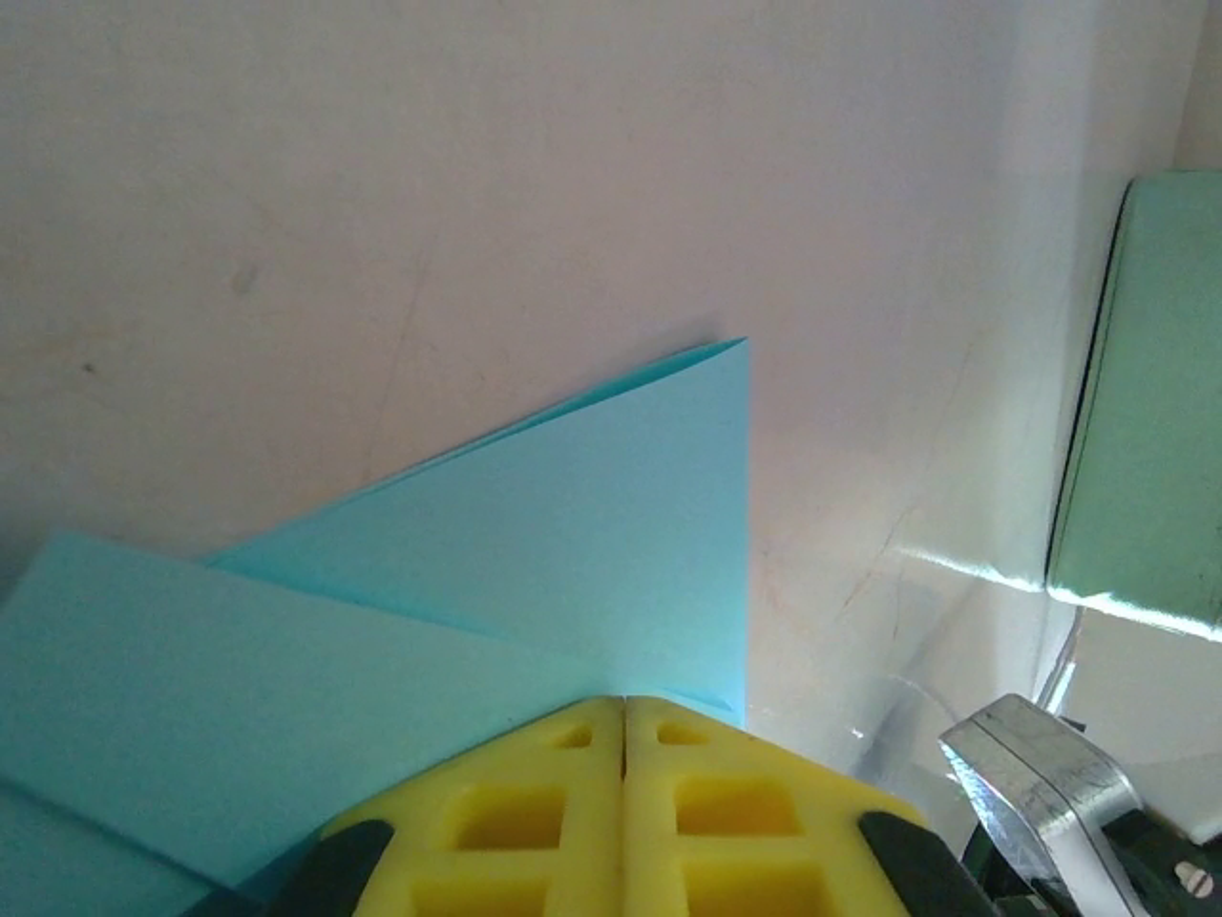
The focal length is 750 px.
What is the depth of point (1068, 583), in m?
0.389
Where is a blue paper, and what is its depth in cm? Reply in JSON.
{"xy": [205, 711], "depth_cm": 5.6}
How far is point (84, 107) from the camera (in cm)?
4.3
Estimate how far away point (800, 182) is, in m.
0.109
